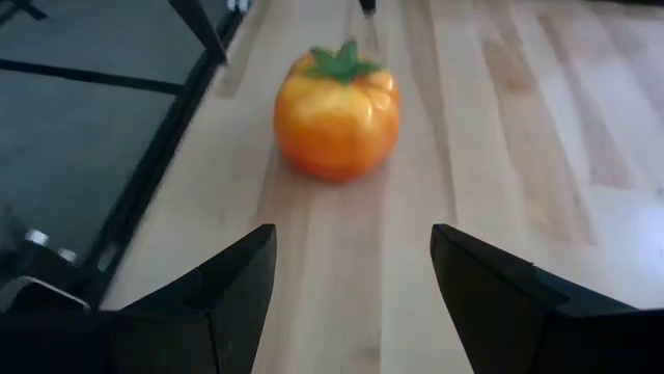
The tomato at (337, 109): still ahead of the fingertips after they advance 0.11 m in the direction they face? No
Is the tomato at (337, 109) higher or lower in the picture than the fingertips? Higher
